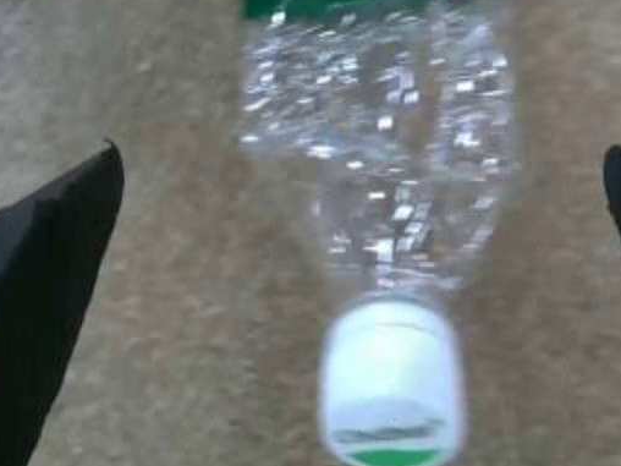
### For this image, determine the depth of the spot at [481, 69].
around 15.8 cm

### At what distance from the camera does the spot at [578, 360] appear?
around 15.4 cm

### Judge whether the spot at [474, 31] lies more than 7.5 cm away from the camera.
yep

